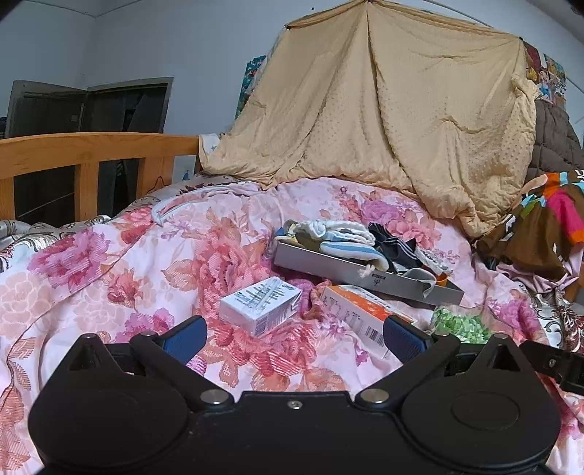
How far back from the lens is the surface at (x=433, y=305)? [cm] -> approximately 44.4 centimeters
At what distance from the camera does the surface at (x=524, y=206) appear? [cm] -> approximately 58.3 centimeters
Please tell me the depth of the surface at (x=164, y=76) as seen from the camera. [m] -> approximately 1.243 meters
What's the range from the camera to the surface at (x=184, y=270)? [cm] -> approximately 29.6 centimeters
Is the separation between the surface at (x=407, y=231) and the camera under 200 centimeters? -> yes
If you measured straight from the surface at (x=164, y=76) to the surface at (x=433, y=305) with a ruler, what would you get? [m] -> approximately 1.739 meters
